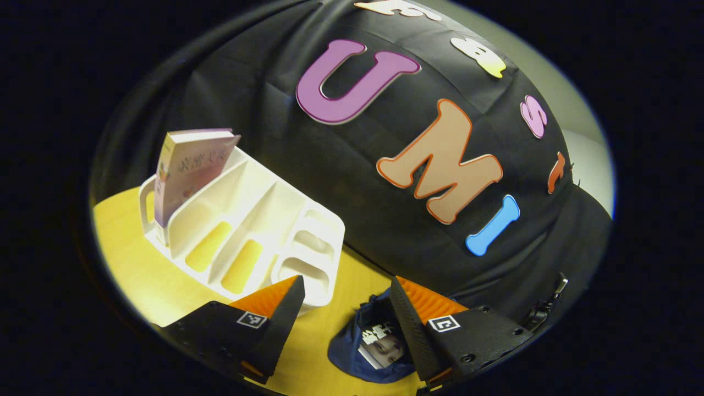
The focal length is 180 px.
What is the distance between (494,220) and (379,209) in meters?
0.465

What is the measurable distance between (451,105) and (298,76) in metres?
0.439

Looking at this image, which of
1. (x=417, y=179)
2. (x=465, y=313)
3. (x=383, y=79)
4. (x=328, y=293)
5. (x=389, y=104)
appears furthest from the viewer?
(x=417, y=179)

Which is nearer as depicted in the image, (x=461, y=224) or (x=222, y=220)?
(x=222, y=220)

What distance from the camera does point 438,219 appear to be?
1.688ft

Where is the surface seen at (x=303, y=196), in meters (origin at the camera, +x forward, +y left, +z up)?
(0.357, 0.103, 0.012)

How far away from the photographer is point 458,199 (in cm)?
47.0

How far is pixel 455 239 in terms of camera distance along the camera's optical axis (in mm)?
546

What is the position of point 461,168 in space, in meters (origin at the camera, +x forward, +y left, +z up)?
(0.414, -0.300, 0.104)

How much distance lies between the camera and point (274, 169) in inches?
20.73

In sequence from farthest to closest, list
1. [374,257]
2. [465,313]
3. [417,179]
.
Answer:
1. [374,257]
2. [417,179]
3. [465,313]

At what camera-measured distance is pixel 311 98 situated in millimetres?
397

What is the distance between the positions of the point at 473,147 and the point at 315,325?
628 millimetres

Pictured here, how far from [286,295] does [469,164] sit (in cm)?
51.7

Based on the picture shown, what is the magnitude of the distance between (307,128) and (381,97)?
218mm

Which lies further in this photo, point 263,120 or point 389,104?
point 263,120

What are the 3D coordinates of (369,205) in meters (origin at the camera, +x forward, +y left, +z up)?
(0.510, -0.050, -0.016)

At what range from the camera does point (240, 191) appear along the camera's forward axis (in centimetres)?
33.5

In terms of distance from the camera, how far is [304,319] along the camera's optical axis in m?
0.276

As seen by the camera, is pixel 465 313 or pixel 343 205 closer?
pixel 465 313

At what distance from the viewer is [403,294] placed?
0.345 ft

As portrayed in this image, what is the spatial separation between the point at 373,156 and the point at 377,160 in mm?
15

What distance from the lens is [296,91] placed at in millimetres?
403
